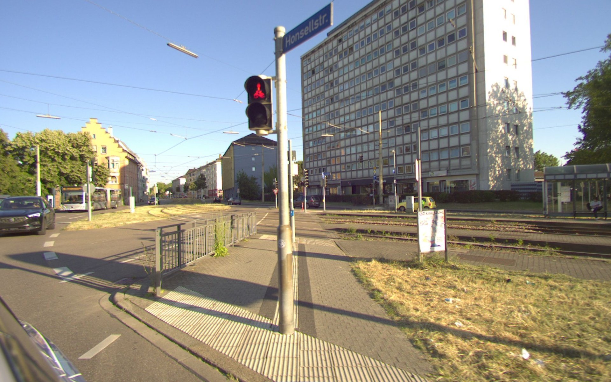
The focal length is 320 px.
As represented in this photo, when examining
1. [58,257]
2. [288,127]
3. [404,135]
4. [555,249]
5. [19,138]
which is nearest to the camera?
[288,127]

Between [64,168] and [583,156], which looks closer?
[583,156]

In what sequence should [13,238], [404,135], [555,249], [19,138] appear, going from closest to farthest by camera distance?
[555,249], [13,238], [404,135], [19,138]

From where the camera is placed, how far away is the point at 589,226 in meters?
14.8

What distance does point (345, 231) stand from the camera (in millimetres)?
14230

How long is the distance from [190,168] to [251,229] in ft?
113

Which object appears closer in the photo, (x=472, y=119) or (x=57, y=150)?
(x=472, y=119)

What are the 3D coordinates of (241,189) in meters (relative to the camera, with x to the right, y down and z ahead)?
(-14.65, -0.18, 78.68)

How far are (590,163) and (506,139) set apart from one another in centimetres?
885

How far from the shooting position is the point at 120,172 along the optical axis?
7755 centimetres

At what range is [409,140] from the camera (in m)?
46.9

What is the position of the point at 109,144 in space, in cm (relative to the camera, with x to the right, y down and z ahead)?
(-4634, -1079, 7701)

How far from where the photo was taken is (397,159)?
48735 millimetres

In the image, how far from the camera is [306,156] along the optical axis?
6919cm

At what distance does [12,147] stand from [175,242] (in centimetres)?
6742

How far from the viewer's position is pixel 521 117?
4347cm

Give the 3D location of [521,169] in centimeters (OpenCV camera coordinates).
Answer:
(2993, -267, 4303)

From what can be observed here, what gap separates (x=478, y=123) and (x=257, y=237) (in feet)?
121

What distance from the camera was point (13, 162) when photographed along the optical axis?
5907cm

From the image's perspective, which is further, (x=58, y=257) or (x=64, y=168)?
(x=64, y=168)

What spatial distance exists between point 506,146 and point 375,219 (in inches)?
1222

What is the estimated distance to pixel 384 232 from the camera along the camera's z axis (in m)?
13.2

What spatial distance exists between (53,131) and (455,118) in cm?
7776
